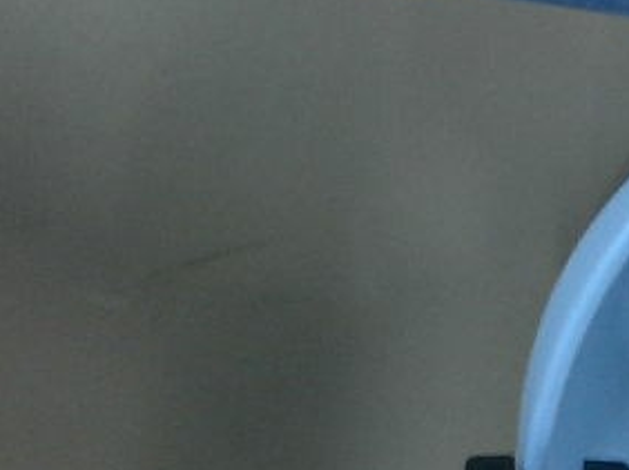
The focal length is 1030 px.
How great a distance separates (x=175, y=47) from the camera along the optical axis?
19.5 cm

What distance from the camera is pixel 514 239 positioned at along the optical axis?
0.666 feet

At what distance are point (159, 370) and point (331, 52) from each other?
0.072m

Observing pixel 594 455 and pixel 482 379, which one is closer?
pixel 594 455

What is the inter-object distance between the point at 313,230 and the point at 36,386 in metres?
0.063

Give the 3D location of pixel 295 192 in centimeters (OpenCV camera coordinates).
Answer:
(-0.4, -0.8, 20.2)

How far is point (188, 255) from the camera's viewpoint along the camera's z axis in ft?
0.674

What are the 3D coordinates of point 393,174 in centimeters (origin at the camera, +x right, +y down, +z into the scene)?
(1.5, -1.2, 20.0)

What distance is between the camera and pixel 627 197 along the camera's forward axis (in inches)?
7.05

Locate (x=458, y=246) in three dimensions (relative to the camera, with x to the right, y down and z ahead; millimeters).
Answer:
(28, 2, 204)

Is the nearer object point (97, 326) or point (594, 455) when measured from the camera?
point (594, 455)

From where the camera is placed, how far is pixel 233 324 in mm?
209

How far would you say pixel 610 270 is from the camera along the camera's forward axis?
6.50 inches

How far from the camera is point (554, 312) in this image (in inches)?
7.15

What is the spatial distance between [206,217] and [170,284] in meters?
0.015

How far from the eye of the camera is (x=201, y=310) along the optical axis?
0.684ft

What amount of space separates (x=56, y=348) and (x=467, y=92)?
0.095 m

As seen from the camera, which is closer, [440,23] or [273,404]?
[440,23]

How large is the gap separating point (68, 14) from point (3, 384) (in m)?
0.074

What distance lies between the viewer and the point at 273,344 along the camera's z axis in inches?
8.27

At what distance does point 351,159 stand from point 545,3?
1.86 inches
